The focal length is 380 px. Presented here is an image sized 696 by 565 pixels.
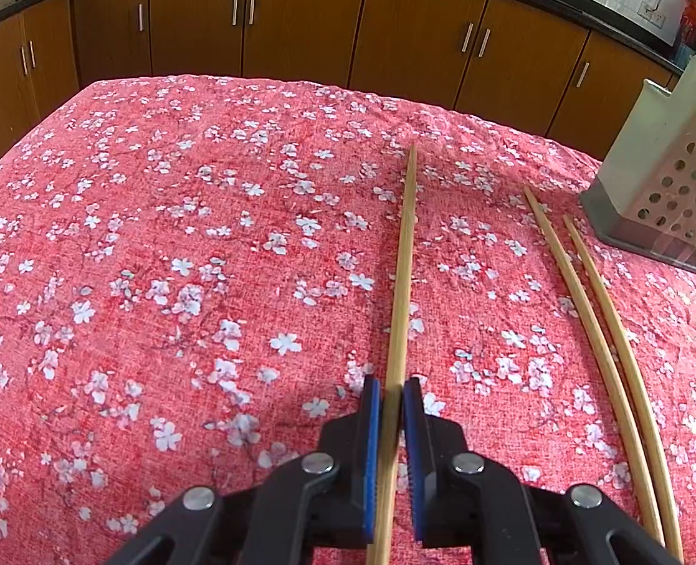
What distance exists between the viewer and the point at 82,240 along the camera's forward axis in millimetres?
160

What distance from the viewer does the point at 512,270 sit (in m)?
0.181

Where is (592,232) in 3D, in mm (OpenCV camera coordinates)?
(163, -36, 219)

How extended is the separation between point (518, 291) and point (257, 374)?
0.410ft

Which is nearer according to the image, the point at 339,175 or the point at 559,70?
the point at 339,175

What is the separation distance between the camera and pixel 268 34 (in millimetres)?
1074

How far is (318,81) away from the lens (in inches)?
47.50

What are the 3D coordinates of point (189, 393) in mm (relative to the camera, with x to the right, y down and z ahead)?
(-56, 38, 122)

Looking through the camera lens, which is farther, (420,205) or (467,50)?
(467,50)

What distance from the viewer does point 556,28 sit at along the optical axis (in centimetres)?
93.2

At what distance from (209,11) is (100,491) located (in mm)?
1396

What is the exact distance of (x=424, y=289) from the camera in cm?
16.6

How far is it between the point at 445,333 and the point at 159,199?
0.159 m

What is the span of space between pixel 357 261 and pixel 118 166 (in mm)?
166

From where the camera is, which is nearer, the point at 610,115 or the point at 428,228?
the point at 428,228

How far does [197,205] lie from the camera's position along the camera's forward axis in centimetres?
18.4

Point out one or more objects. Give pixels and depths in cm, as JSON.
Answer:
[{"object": "desk", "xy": [142, 265], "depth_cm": 15.5}, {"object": "chopstick", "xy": [399, 327], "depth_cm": 14.6}]

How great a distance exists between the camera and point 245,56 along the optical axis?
1136 mm
